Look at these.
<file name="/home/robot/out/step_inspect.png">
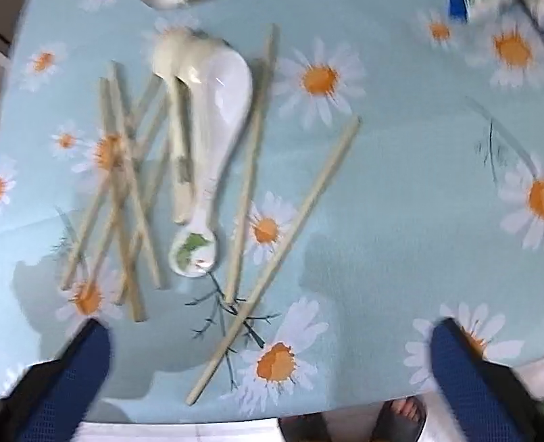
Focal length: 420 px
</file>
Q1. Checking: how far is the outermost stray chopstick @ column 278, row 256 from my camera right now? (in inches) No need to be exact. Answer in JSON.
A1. {"answer_in": 9}

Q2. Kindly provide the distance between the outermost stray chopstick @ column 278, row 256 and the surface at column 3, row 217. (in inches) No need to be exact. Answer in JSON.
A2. {"answer_in": 10}

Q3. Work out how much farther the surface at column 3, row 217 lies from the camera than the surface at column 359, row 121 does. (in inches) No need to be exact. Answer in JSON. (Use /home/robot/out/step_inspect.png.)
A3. {"answer_in": 2}

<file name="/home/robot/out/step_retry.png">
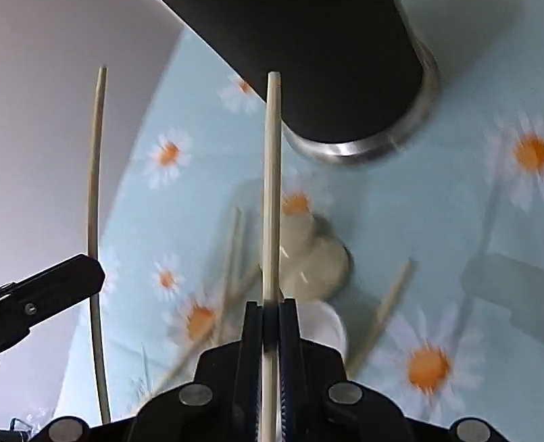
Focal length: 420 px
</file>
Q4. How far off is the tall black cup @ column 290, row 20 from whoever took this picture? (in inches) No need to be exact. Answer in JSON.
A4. {"answer_in": 6}

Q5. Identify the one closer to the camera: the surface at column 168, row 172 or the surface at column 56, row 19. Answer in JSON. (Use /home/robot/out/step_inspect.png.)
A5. {"answer": "surface at column 168, row 172"}

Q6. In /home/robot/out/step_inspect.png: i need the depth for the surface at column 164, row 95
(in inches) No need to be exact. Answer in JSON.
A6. {"answer_in": 11}

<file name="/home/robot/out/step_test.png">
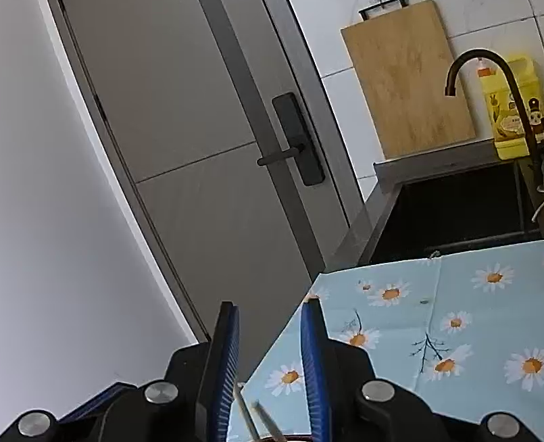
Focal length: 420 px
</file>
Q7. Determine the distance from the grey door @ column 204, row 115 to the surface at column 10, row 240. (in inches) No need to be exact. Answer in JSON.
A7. {"answer_in": 31}

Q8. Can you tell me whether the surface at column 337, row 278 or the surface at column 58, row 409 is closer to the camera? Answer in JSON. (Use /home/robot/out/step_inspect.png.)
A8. {"answer": "surface at column 58, row 409"}

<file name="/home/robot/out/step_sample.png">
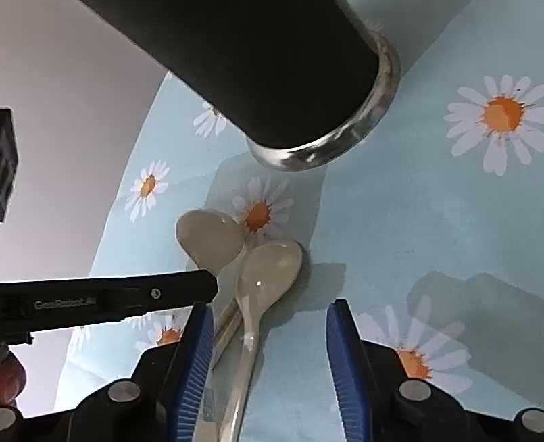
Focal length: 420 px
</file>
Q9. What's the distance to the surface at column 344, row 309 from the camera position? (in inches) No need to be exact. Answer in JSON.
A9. {"answer_in": 5}

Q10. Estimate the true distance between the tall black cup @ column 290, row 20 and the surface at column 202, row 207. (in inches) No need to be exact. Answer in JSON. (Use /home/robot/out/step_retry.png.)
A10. {"answer_in": 7}

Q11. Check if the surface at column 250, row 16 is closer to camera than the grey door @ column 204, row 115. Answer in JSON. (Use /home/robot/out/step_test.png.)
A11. {"answer": true}

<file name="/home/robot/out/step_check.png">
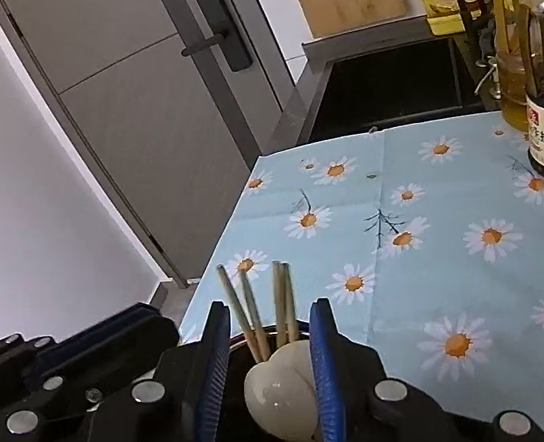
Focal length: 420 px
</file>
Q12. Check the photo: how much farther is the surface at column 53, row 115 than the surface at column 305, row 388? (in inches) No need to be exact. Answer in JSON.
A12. {"answer_in": 48}

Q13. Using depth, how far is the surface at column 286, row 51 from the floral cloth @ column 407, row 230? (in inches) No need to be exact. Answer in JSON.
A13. {"answer_in": 31}

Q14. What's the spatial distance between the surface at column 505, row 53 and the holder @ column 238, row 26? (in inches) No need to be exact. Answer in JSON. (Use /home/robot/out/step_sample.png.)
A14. {"answer_in": 6}

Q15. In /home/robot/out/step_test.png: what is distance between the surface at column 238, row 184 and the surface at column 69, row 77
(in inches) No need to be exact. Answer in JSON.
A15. {"answer_in": 33}

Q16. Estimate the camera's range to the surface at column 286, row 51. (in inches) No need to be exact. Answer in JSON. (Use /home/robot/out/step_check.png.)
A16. {"answer_in": 42}

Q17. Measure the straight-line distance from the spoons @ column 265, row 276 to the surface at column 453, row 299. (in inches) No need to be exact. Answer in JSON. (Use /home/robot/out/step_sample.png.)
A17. {"answer_in": 4}

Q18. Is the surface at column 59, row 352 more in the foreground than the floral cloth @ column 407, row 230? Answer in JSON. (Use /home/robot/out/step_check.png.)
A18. {"answer": true}

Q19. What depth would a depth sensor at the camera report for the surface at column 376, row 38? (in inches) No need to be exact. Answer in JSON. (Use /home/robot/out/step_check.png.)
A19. {"answer_in": 37}

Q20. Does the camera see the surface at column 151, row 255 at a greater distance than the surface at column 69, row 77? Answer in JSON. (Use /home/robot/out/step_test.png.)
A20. {"answer": true}

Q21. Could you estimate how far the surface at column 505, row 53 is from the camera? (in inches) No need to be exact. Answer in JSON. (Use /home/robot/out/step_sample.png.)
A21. {"answer_in": 7}

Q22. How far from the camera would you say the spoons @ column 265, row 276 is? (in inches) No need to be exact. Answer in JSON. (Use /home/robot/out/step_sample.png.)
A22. {"answer_in": 9}

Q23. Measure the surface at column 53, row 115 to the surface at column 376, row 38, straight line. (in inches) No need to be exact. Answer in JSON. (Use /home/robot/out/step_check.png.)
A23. {"answer_in": 47}

